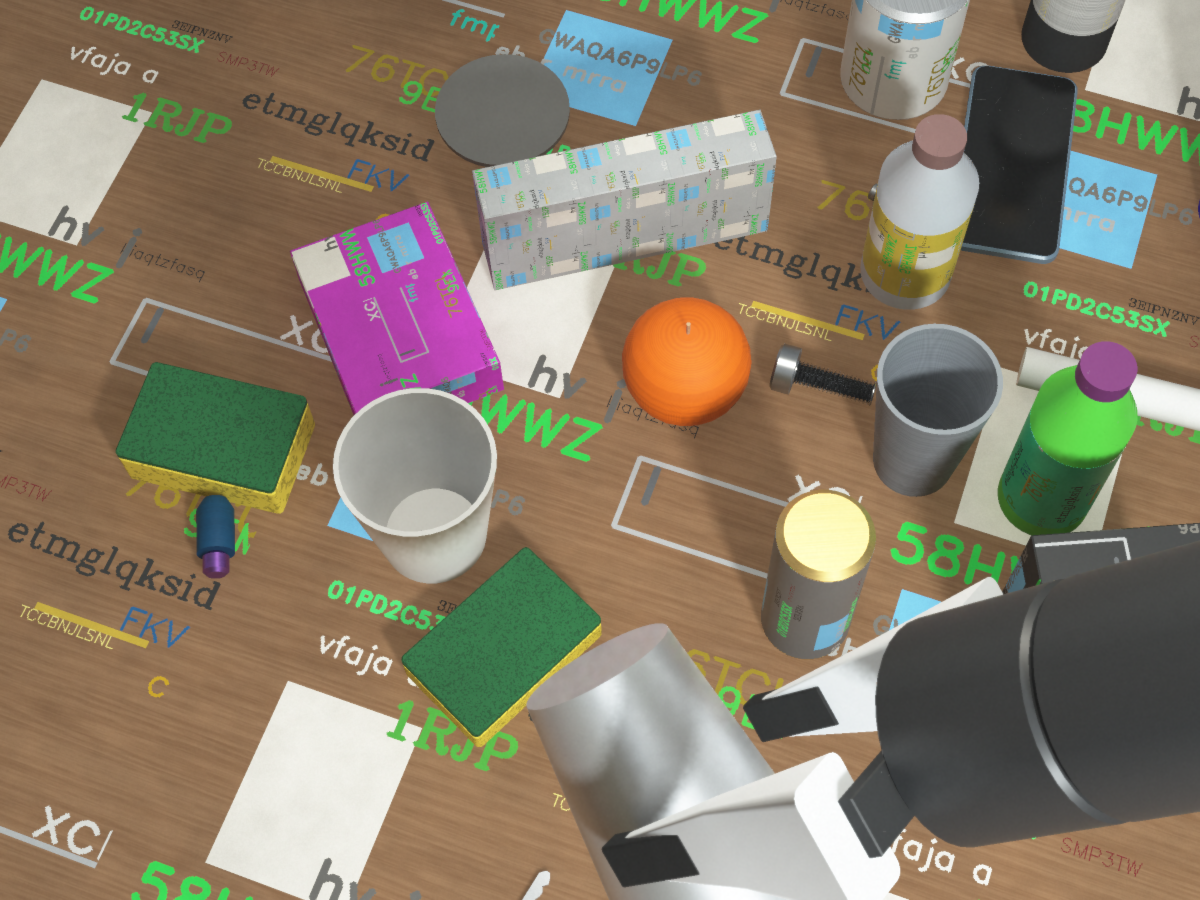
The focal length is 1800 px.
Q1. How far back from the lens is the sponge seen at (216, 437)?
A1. Close to 1088 mm.

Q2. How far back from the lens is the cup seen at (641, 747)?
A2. Estimated at 634 mm.

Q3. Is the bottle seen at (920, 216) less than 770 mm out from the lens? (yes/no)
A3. No.

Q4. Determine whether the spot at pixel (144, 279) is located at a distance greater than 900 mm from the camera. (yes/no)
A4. Yes.

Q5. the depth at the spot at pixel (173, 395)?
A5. About 1100 mm.

